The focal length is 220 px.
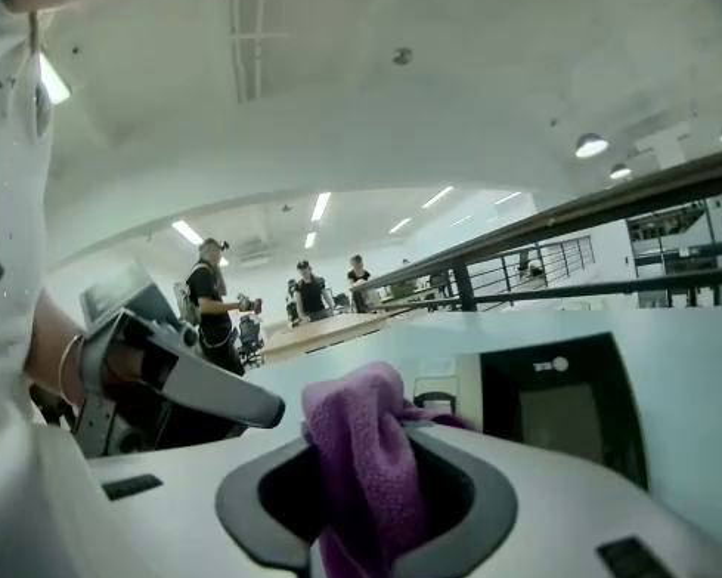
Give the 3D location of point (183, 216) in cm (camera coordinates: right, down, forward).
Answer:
(-197.8, -83.6, 209.7)

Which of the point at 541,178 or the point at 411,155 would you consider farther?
the point at 541,178

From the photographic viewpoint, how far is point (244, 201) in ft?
7.407

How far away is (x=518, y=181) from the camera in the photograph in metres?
3.356

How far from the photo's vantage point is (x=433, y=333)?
63.7 centimetres

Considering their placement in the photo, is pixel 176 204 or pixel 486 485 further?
pixel 176 204

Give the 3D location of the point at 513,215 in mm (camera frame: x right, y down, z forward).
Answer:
(3516, -1774, 4494)

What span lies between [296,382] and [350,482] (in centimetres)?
47.6

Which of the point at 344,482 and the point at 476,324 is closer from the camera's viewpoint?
the point at 344,482

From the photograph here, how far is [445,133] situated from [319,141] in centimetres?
171.3

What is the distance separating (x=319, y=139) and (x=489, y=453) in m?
2.927

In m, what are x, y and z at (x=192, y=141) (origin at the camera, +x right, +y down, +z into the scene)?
(-1.838, -1.642, 1.892)

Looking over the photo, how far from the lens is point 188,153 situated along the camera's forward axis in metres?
1.900

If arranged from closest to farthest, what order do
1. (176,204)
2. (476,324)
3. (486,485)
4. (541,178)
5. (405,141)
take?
(486,485) → (476,324) → (176,204) → (405,141) → (541,178)

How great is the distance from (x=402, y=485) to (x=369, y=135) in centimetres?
309.7

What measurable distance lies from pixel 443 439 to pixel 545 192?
583.3cm

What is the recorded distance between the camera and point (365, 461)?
0.220 ft

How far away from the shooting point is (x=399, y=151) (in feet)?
8.643

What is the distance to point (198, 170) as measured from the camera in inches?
77.54

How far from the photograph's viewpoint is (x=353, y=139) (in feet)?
7.973

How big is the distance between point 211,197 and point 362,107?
2004 millimetres

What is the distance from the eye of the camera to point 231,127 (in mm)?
1995

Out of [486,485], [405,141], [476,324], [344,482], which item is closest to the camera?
[486,485]
